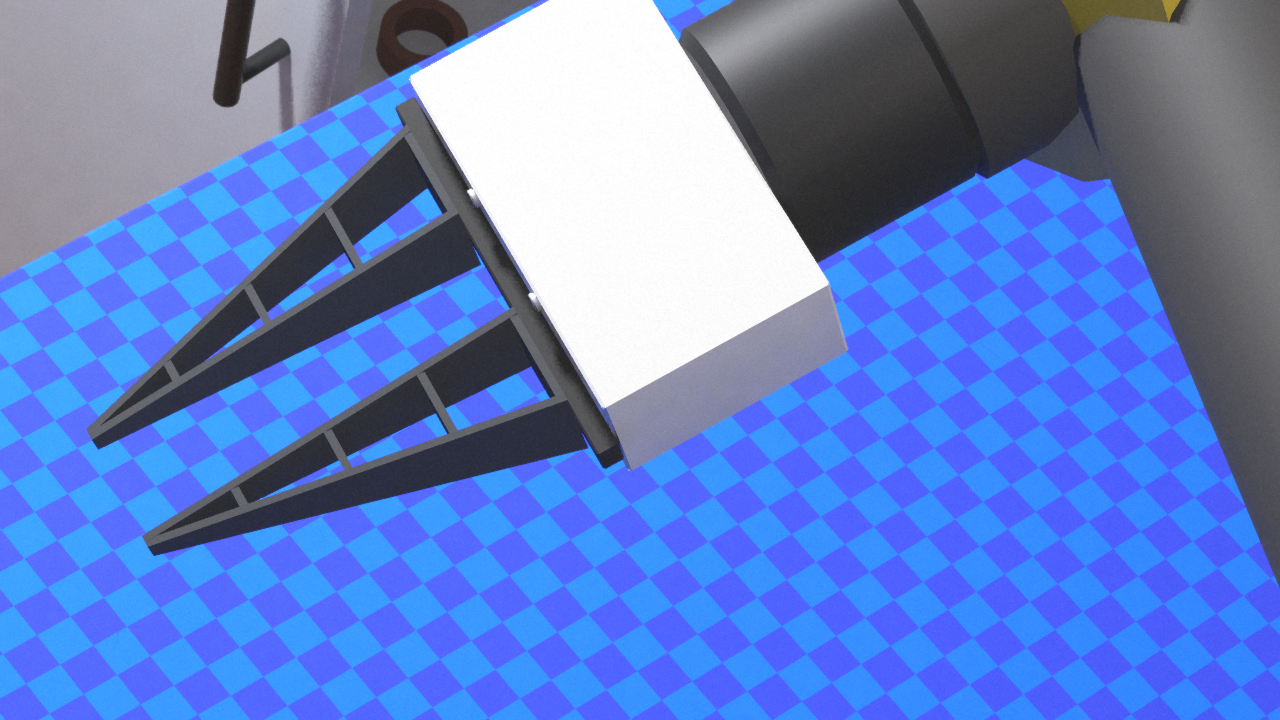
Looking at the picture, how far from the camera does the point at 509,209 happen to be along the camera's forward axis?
113.1cm

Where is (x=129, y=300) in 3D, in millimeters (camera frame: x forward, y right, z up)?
(1425, -160, 19)

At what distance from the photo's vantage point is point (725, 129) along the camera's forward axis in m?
1.130

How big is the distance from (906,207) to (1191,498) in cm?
34.0

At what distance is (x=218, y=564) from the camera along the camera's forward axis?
1.376 metres

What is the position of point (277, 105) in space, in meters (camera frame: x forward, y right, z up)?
(1.869, -0.149, 0.104)

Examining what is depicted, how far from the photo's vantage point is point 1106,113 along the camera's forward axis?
110.8cm

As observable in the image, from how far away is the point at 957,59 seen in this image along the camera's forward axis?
43.99 inches

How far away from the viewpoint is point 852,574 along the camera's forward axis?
1413 millimetres

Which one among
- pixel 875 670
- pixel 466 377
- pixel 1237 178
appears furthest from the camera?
pixel 875 670

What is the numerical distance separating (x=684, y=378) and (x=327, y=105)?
0.749 meters

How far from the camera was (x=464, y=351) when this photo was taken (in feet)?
3.695

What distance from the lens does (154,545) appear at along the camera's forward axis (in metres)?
1.126

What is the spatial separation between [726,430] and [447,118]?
0.312m

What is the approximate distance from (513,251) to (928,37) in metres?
0.115

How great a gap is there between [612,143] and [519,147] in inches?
0.93

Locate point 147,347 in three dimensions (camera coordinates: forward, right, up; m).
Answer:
(1.416, -0.153, 0.004)

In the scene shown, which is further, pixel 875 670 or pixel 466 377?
pixel 875 670

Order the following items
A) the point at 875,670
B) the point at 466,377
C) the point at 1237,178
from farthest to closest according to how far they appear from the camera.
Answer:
the point at 875,670 → the point at 466,377 → the point at 1237,178

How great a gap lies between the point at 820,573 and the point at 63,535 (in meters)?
0.233

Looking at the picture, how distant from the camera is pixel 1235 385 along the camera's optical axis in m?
1.052

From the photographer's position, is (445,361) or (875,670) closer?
(445,361)

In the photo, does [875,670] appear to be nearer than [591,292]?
No
